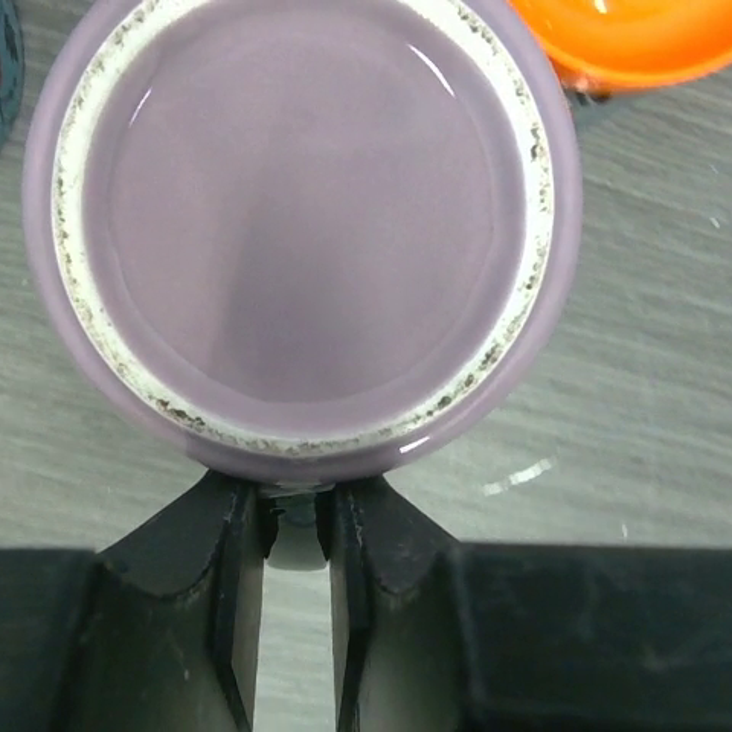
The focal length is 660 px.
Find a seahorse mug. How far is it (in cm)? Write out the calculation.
Position in the image: (302, 197)
Opposite edges: (28, 241), (577, 241)
Apparent size = 577 − 28 = 549 px
True size ≈ 7.8 cm
Distance from the camera = focal length × true size ÷ apparent size = 660 × 7.8 ÷ 549 = 9.4 cm
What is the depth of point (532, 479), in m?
0.204
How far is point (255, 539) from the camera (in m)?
0.103
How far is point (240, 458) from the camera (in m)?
0.099
